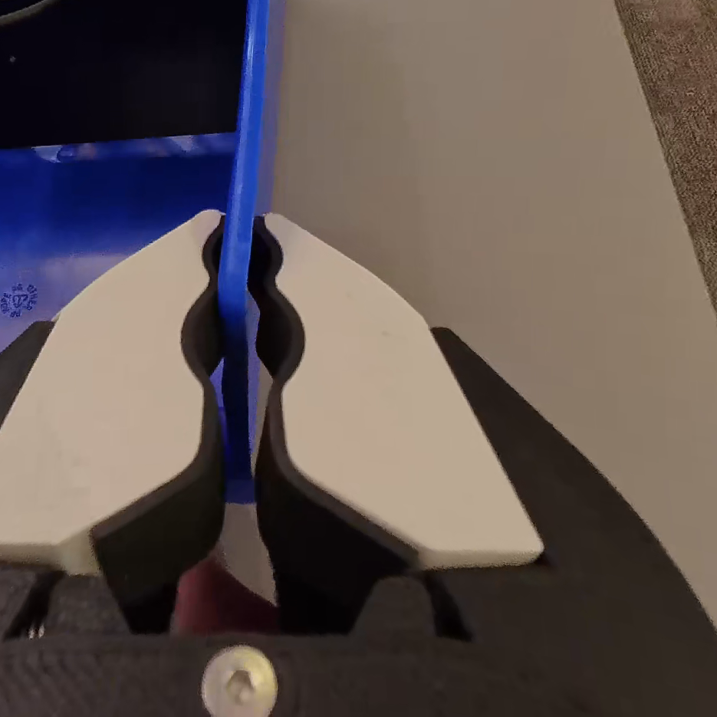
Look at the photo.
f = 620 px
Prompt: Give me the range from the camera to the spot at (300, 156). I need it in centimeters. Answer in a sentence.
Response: Looking through the camera, the spot at (300, 156) is about 24.8 centimeters away.

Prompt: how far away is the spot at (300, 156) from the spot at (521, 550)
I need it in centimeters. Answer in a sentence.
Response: Going straight from the spot at (521, 550) to the spot at (300, 156) covers 20.8 centimeters.

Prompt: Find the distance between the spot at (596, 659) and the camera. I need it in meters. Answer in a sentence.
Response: The spot at (596, 659) has a depth from the camera of 0.067 meters.

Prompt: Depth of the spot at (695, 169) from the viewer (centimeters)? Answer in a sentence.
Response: From where the picture was taken, the spot at (695, 169) is about 128.7 centimeters away.

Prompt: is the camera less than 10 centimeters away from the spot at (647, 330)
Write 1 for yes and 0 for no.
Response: 0

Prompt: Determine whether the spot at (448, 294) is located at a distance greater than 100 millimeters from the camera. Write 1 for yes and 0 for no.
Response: 1

